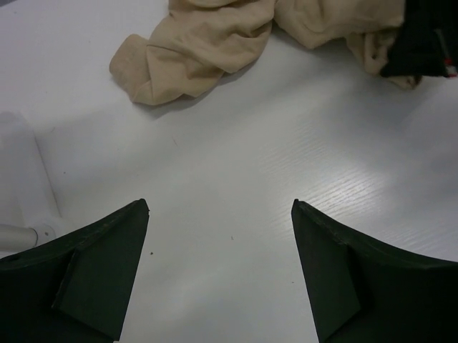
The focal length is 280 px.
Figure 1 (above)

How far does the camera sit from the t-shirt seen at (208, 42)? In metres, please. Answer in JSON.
{"estimate_m": 0.346}
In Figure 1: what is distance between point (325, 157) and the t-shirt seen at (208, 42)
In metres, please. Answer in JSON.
{"estimate_m": 0.199}
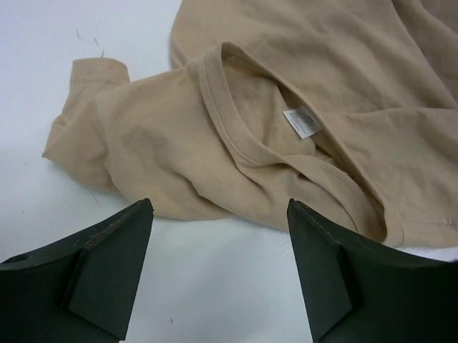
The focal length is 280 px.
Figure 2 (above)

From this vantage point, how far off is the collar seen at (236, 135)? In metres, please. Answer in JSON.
{"estimate_m": 0.242}
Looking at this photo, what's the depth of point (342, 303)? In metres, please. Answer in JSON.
{"estimate_m": 0.079}
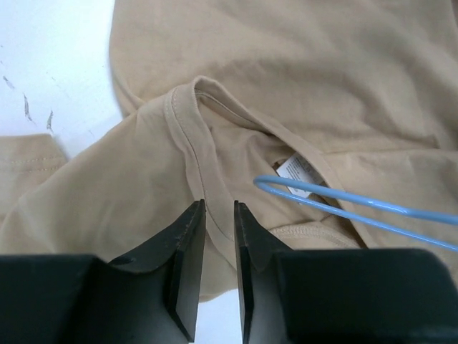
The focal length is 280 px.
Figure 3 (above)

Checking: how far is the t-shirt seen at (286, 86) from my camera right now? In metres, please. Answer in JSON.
{"estimate_m": 0.196}
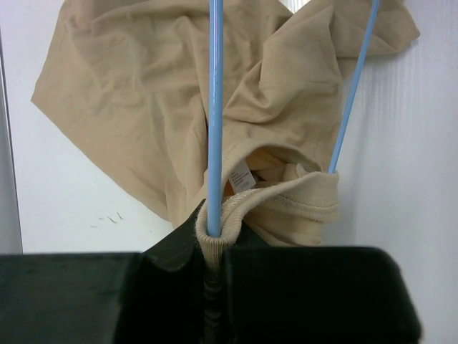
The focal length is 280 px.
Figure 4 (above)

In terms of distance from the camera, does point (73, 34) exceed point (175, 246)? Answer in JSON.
{"estimate": true}
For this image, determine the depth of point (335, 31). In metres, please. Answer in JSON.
{"estimate_m": 0.264}
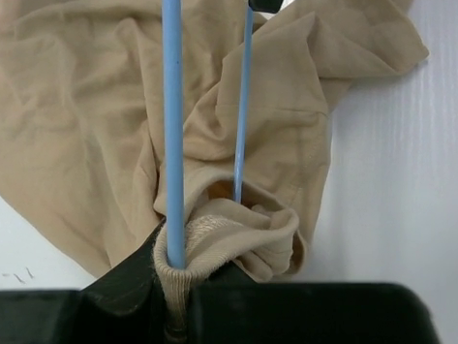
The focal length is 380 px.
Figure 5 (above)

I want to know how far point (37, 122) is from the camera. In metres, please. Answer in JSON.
{"estimate_m": 0.382}
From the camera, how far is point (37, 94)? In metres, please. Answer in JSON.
{"estimate_m": 0.378}
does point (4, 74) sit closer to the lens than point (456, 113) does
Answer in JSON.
{"estimate": false}
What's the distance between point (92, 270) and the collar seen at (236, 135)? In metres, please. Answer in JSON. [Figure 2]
{"estimate_m": 0.173}
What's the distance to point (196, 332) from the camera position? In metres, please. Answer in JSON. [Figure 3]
{"estimate_m": 0.241}
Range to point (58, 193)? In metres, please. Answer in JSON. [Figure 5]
{"estimate_m": 0.381}
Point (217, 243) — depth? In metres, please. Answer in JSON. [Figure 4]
{"estimate_m": 0.087}
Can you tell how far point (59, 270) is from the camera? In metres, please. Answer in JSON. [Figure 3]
{"estimate_m": 0.033}
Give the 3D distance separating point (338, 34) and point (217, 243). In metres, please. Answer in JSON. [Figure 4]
{"estimate_m": 0.257}
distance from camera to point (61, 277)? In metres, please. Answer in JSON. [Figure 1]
{"estimate_m": 0.075}
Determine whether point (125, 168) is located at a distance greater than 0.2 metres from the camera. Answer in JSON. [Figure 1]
{"estimate": true}
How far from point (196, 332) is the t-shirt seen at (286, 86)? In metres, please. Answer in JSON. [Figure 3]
{"estimate_m": 0.215}
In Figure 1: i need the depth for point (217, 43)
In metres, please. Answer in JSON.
{"estimate_m": 0.347}
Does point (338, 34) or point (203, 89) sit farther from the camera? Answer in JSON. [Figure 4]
{"estimate": "point (203, 89)"}
